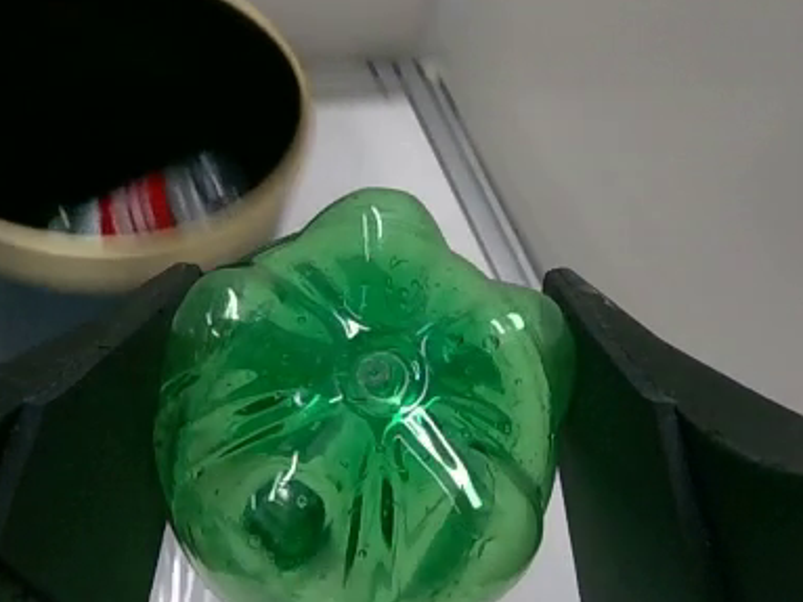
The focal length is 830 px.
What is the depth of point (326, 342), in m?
0.114
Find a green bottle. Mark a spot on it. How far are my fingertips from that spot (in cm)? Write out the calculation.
Where the fingertips would meet: at (370, 286), depth ≈ 14.9 cm
Green bottle: at (367, 395), depth ≈ 11.0 cm
Forward = object depth - fingertip depth = 11.0 - 14.9 = -3.9 cm
Right of the fingertips ≈ 0.1 cm
Down from the fingertips ≈ 1.0 cm
Total distance = sqrt(forward^2 + right^2 + down^2) = sqrt((-3.9)^2 + 0.1^2 + 1.0^2) = 4.0 cm
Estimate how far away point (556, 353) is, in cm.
11.8
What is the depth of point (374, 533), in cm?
10.3
